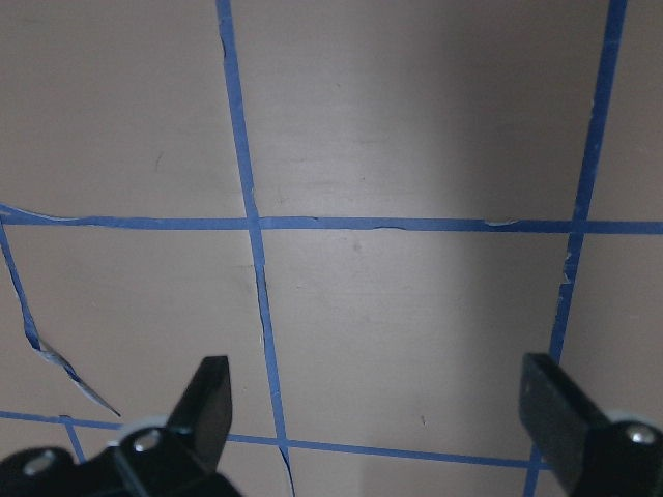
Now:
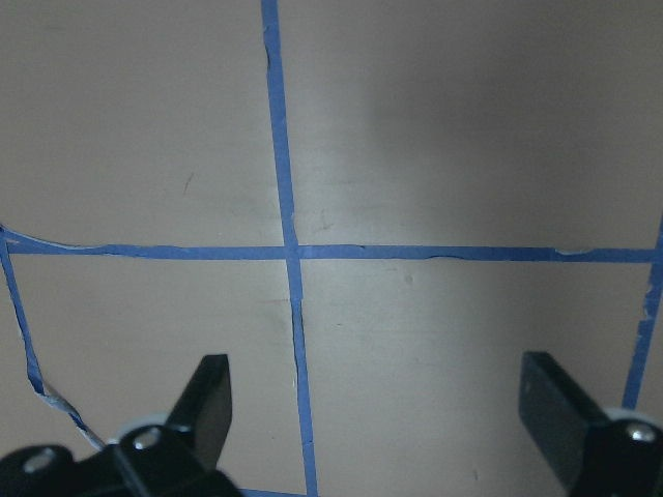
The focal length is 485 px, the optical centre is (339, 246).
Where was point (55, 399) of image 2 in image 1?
[50, 354]
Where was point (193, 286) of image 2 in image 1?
[167, 253]
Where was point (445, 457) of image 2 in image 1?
[396, 404]
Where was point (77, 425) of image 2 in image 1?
[71, 377]
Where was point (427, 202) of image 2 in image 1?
[371, 179]
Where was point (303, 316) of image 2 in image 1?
[266, 280]
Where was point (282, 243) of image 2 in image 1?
[244, 215]
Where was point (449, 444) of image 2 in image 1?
[398, 393]
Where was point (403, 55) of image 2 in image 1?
[344, 46]
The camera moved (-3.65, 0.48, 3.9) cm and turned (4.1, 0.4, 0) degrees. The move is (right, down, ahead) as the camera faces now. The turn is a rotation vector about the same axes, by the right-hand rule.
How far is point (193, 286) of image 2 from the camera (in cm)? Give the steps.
Match in image 1: (167, 253)
Lens distortion: small
With the camera's turn undone = (167, 253) rotated by (-4.1, -0.4, 0) degrees = (163, 288)
Parallax in x = 163 - 193 = -30 px
Pixels from centre = 163 - 339 = -176 px
Depth = (focal length * move right - pixels from centre * move ahead) / parallax = (485 * (-3.65) - (-176) * 3.9) / (-30) = (-1770.25 - (-686.4)) / (-30) = -1083.85 / (-30) = 36.1 cm
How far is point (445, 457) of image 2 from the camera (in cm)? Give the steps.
Match in image 1: (396, 404)
Lens distortion: small
With the camera's turn undone = (396, 404) rotated by (-4.1, -0.4, 0) degrees = (394, 443)
Parallax in x = 394 - 445 = -51 px
Pixels from centre = 394 - 339 = 55 px
Depth = (focal length * move right - pixels from centre * move ahead) / parallax = (485 * (-3.65) - 55 * 3.9) / (-51) = (-1770.25 - 214.5) / (-51) = -1984.75 / (-51) = 38.9 cm
